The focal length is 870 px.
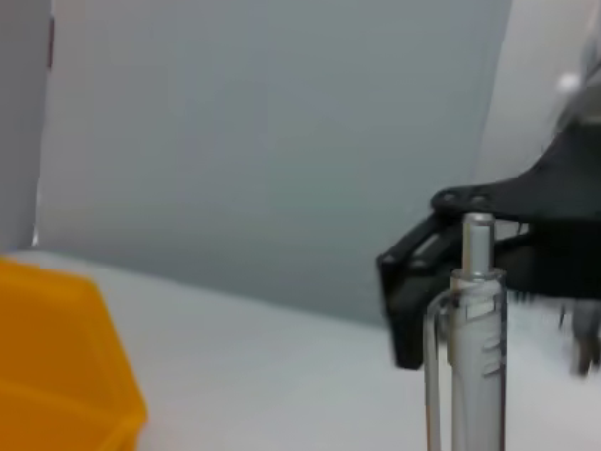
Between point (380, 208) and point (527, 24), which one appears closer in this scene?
point (380, 208)

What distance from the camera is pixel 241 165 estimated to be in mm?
773

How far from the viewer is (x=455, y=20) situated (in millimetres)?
735

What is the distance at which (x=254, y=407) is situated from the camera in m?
0.561

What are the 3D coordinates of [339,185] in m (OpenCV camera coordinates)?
(0.035, -0.036, 0.780)

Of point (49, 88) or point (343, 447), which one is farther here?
point (49, 88)

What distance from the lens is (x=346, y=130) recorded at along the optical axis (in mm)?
764

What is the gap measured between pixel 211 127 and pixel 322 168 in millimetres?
106

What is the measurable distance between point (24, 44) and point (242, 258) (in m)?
0.268

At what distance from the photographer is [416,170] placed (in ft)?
2.554

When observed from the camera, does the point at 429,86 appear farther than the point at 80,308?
Yes

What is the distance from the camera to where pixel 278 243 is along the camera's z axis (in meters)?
0.796

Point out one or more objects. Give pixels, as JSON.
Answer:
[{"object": "pen", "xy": [467, 387]}]

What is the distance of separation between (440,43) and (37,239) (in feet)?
1.323

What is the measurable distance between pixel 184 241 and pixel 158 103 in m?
0.130

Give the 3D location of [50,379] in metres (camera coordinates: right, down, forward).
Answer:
(-0.119, 0.073, 0.411)

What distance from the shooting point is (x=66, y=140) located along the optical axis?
0.768m

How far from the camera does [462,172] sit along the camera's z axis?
0.783 meters
